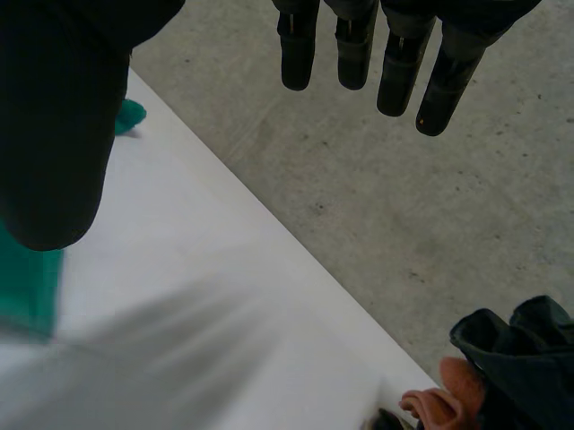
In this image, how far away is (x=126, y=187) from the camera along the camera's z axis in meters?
0.364

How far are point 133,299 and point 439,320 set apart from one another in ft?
1.730

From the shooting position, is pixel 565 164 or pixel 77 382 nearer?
pixel 77 382

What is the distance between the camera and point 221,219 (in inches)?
18.92

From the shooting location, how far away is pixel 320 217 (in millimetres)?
664

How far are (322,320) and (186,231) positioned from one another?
21.2cm

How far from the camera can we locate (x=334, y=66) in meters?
0.647

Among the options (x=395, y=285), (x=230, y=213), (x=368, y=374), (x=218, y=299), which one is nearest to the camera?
(x=218, y=299)

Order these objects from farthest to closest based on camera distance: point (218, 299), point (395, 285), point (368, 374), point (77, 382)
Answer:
point (395, 285) > point (368, 374) > point (218, 299) > point (77, 382)

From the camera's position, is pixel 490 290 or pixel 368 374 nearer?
pixel 368 374

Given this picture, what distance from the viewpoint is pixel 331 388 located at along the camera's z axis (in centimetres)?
35.0

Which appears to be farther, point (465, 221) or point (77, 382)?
point (465, 221)

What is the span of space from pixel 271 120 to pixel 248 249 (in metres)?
0.319

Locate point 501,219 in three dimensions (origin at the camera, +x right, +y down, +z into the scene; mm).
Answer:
(353, 13, 568)

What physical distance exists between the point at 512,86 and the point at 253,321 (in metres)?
0.543

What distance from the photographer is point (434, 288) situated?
0.604 metres

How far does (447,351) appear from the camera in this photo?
60.0cm

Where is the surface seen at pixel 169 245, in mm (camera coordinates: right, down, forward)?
(-110, 33, 339)

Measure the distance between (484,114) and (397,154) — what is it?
14.9 cm

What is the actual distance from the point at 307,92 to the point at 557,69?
0.397 m

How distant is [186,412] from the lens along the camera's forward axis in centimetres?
21.3

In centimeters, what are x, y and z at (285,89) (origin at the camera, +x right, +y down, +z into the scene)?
(0.3, -23.6, 67.9)

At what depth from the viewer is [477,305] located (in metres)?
0.583
